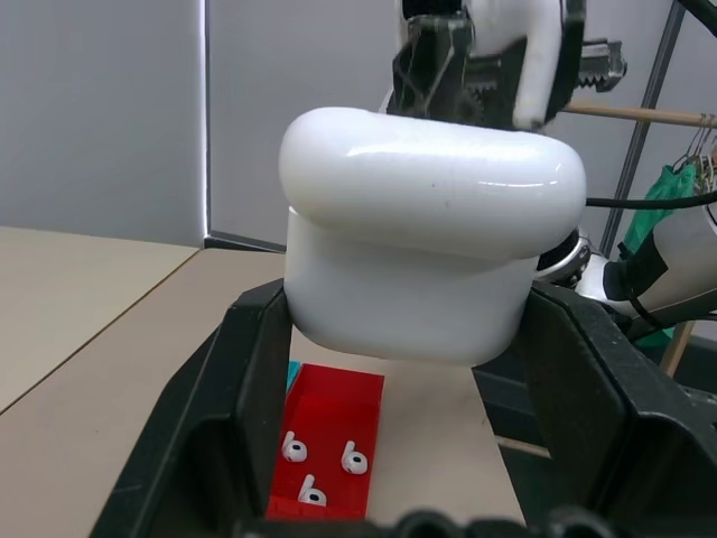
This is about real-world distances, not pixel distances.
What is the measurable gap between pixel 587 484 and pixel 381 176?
2.24 inches

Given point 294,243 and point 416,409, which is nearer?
point 294,243

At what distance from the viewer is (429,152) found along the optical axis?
2.75 inches

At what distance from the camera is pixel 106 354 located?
0.403m

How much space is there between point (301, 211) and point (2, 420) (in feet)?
1.187

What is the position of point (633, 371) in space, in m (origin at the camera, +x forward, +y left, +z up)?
(0.064, -0.040, -0.015)

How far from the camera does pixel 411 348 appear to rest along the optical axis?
9.1 cm

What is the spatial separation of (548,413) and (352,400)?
0.290m

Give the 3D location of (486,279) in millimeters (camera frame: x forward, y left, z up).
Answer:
(83, -24, -2)

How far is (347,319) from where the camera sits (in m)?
0.089

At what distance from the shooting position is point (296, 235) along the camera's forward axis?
8.5cm

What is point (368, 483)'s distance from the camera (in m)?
0.275

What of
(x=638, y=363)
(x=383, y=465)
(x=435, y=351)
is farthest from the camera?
(x=383, y=465)

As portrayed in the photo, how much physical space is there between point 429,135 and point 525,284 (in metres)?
0.036

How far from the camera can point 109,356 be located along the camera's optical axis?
399mm

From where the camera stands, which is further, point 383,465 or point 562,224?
point 383,465

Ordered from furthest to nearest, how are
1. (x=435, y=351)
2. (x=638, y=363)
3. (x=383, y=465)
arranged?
(x=383, y=465), (x=435, y=351), (x=638, y=363)

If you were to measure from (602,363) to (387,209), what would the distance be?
0.132 ft

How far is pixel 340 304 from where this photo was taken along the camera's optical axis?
88 mm

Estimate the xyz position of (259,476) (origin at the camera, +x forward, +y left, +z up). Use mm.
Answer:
(67, 15, -32)

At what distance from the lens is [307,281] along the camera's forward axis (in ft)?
0.287

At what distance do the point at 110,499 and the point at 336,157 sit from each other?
2.22 inches

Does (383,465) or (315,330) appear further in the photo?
(383,465)
